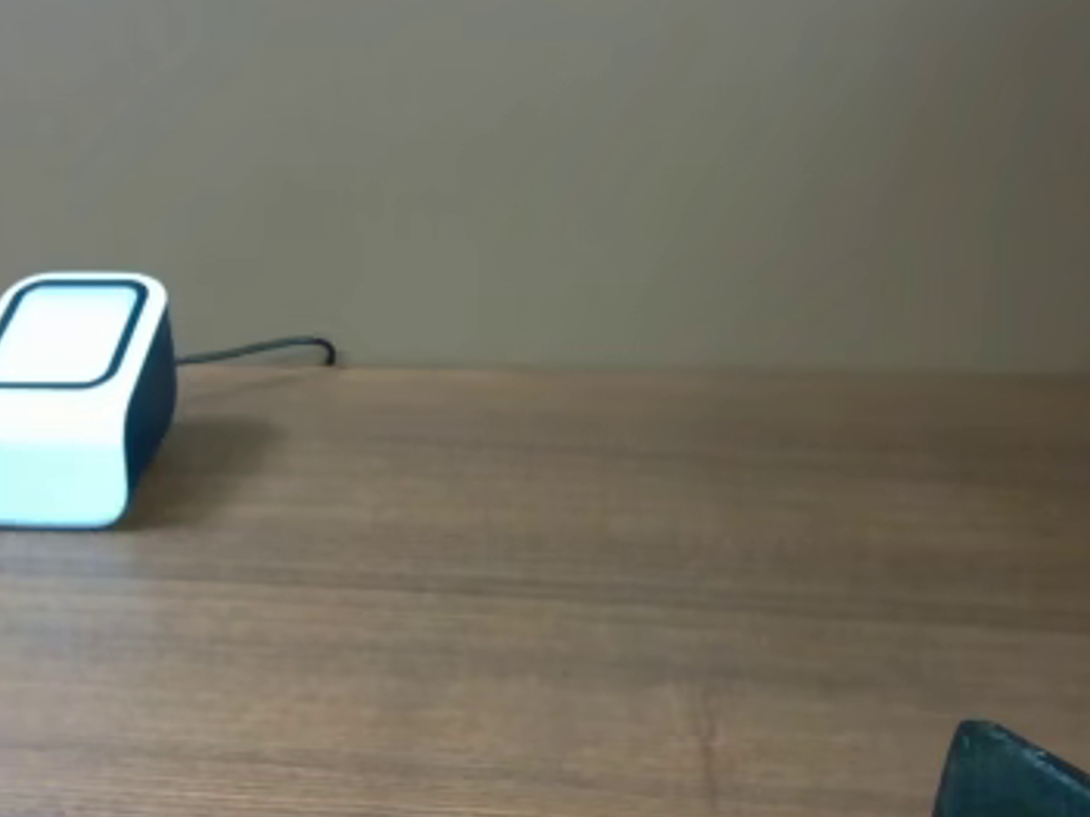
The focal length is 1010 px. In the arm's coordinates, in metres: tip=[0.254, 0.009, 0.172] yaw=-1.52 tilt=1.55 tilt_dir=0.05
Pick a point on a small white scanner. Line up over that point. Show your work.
Small white scanner: pixel (60, 399)
Spot straight below the gripper: below the image
Error right in the image ≈ -0.186 m
Error up in the image ≈ 0.349 m
Image right, in the arm's axes = (cos(yaw), sin(yaw)) = (cos(-1.52), sin(-1.52)) = (0.051, -0.999)
Image up, in the arm's axes = (-sin(yaw), cos(yaw)) = (0.999, 0.051)
Move = error right · image right + error up · image up = -0.186 · (0.051, -0.999) + 0.349 · (0.999, 0.051) = (0.339, 0.204) m
Goal = tip + move = (0.254, 0.009) + (0.339, 0.204) = (0.593, 0.213) m
Distance to move = √(0.339² + 0.204²) = 0.396 m
Lined up to begin with (within 0.02 m)? 0.396 ≥ 0.02, so no
